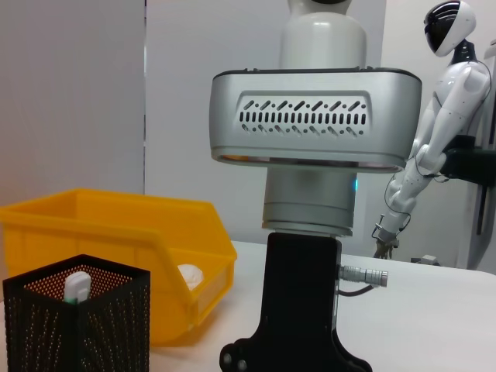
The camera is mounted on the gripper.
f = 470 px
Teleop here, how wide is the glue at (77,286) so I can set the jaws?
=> 1.5 cm
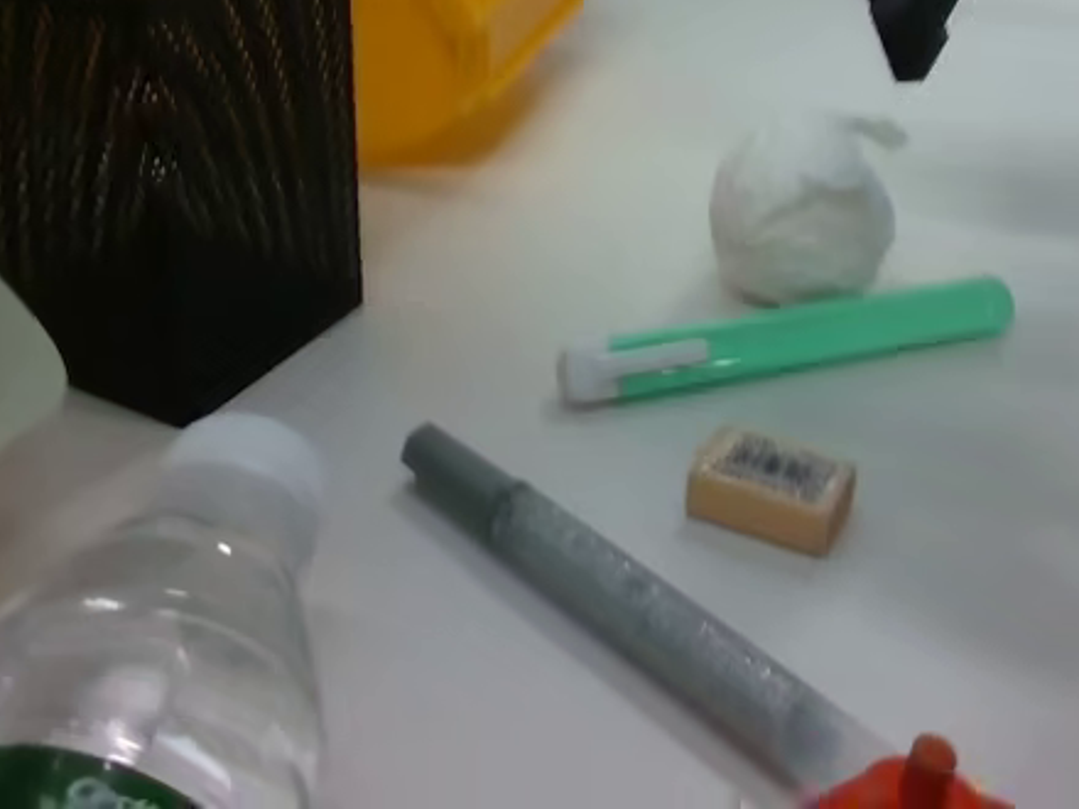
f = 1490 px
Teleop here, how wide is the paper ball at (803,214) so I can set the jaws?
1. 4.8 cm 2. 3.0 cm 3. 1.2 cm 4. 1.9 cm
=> 1
